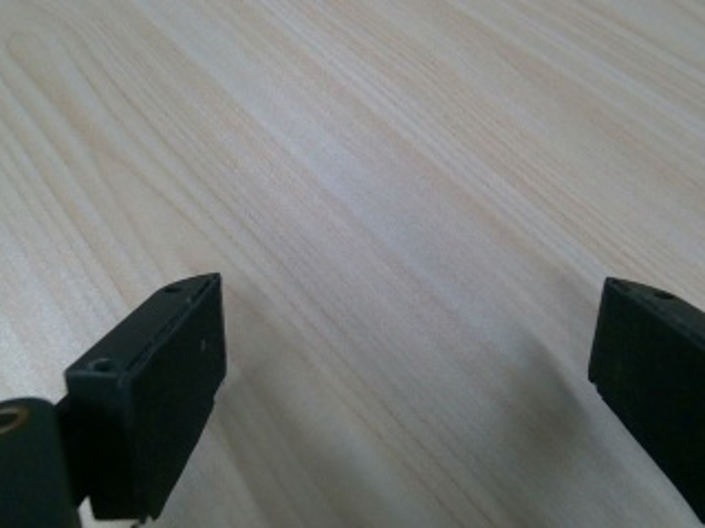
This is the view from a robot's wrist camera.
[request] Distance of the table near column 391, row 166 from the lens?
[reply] roughly 13.3 centimetres
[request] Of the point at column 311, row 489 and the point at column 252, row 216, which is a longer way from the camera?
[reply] the point at column 252, row 216
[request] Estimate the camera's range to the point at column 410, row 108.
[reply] roughly 14.1 centimetres
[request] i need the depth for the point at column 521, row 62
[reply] roughly 15.1 centimetres
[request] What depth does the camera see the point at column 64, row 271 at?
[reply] roughly 11.8 centimetres
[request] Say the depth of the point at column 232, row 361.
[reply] roughly 11.0 centimetres
